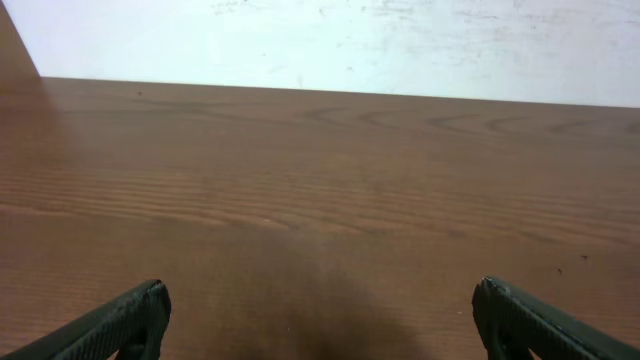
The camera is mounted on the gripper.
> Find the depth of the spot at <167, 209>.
0.342 m
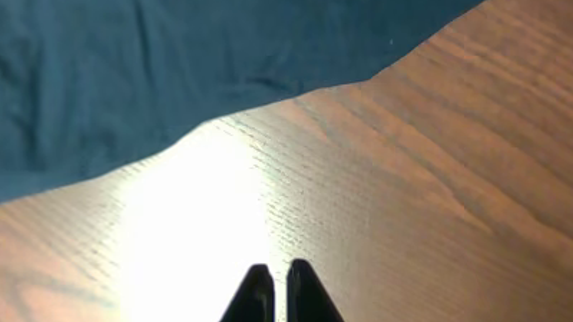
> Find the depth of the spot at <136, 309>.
0.334 m
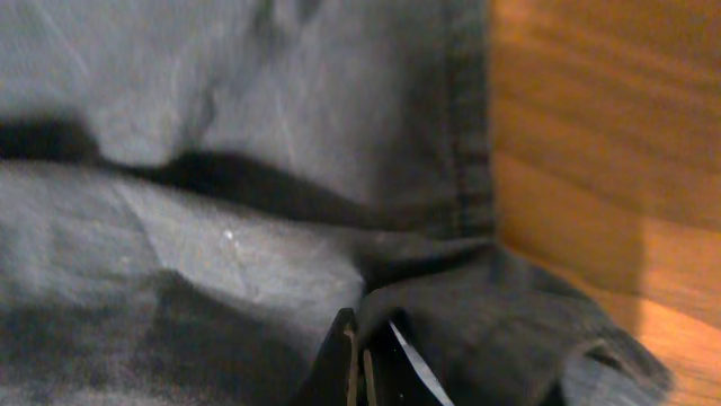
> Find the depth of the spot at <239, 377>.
0.132 m
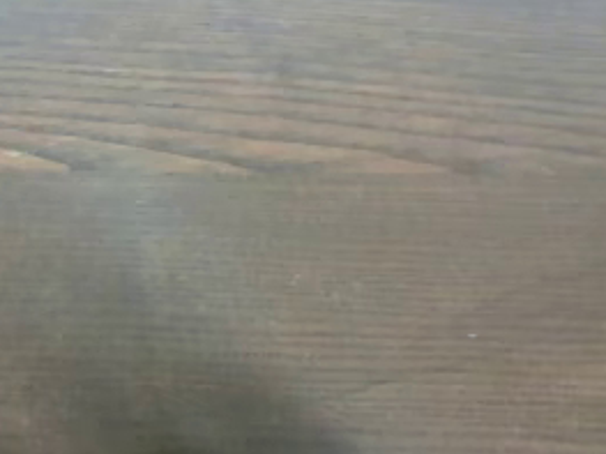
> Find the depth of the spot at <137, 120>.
0.328 m
